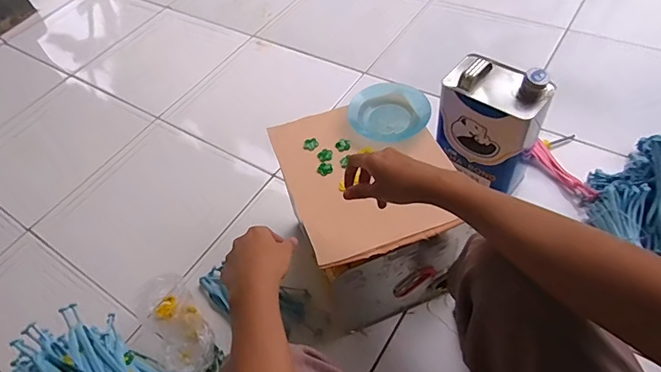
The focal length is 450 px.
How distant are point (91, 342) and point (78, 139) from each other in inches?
37.19

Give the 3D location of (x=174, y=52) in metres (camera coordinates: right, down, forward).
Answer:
(-0.519, -0.444, 1.455)

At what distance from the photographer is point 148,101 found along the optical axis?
1578 mm

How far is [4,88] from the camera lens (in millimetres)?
1302

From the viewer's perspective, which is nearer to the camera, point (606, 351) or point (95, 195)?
point (606, 351)

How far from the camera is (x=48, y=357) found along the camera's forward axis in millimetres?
630

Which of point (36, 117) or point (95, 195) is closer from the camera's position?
point (95, 195)

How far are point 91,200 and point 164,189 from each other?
0.516ft

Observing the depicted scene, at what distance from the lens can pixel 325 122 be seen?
72.8 cm

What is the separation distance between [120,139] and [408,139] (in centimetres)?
114.4

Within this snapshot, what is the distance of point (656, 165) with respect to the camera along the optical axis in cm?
76.9

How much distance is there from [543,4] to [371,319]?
1.209m

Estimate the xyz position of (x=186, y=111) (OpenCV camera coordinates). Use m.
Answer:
(-0.425, -0.219, 1.293)

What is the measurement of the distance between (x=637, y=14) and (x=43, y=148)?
188.2 cm

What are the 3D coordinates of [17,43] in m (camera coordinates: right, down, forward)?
(-0.984, -0.447, 1.359)

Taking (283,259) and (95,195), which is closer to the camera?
(283,259)

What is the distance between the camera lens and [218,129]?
51.67 inches

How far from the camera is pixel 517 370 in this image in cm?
39.0

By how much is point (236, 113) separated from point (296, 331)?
73.2 cm

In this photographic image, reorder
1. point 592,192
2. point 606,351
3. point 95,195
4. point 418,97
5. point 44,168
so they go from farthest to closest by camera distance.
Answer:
point 44,168, point 95,195, point 592,192, point 418,97, point 606,351

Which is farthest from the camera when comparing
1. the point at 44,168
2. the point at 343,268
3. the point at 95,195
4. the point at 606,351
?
the point at 44,168

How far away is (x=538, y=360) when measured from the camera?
376mm

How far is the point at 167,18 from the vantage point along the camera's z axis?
55.74 inches
